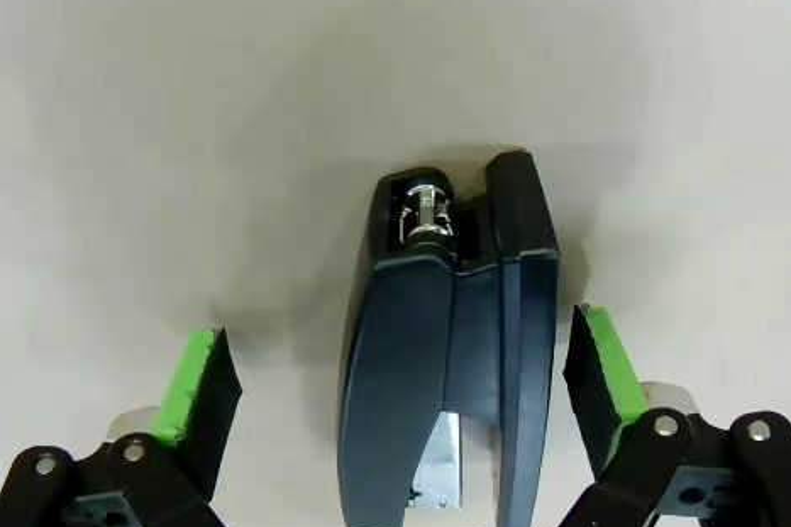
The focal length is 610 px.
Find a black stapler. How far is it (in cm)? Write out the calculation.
Location: (454, 302)
Endpoints: (347, 335), (553, 348)
Apparent span = sqrt((553 - 347)^2 + (348 - 335)^2) = 206 px
True span: about 3.9 cm
Depth = focal length * true span / apparent span = 610 * 3.9 / 206 = 11.5 cm
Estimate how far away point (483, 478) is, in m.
0.19
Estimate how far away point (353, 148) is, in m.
0.12
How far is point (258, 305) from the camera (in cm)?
14.7
